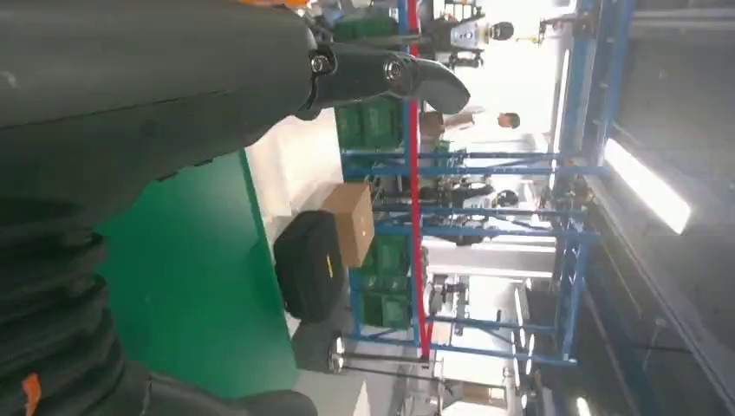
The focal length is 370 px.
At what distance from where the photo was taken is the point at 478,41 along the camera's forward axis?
3.322 metres

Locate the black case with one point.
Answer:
[307,265]

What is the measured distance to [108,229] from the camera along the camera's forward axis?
50.3 centimetres
